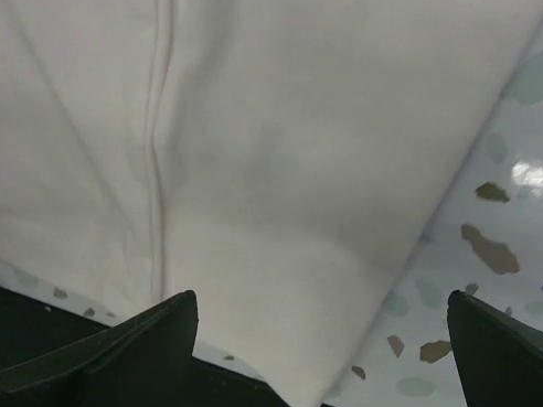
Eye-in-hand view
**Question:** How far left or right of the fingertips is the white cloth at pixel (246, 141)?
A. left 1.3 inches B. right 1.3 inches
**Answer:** A. left 1.3 inches

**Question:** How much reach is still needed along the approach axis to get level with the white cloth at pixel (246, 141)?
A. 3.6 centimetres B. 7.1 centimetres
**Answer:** B. 7.1 centimetres

